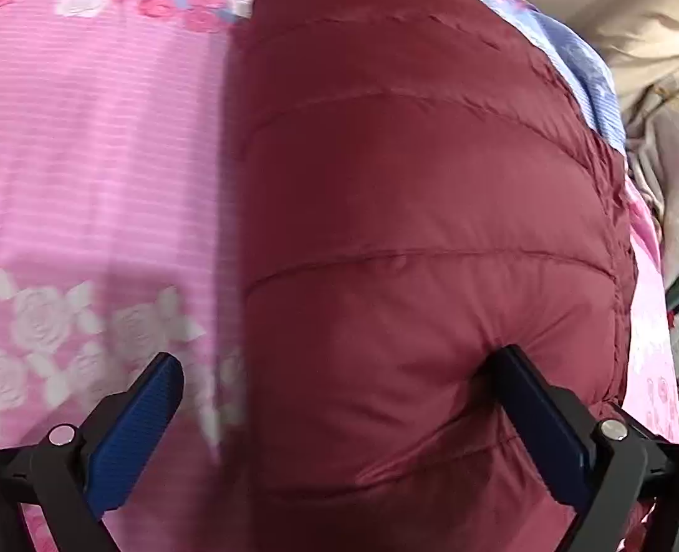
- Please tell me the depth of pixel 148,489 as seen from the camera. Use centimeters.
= 10
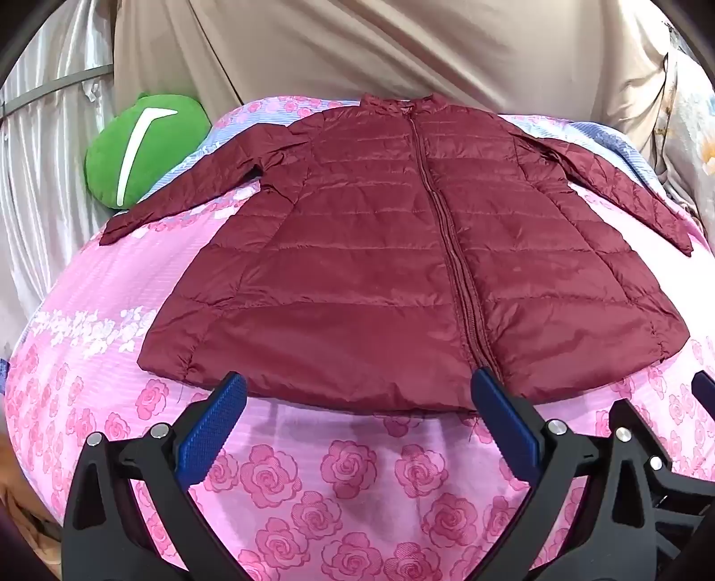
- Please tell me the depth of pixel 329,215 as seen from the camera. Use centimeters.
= 29
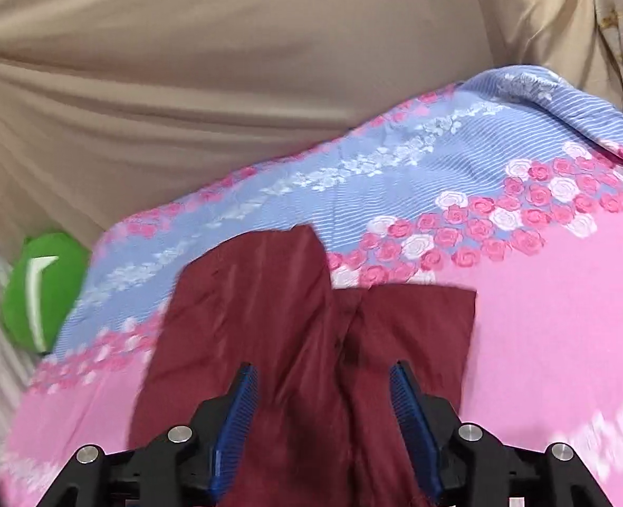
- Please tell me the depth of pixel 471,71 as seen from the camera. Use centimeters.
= 48
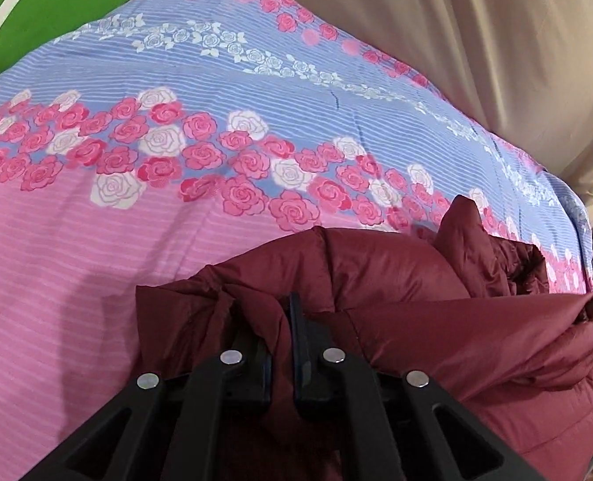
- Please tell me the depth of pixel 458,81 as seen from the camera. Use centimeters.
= 37
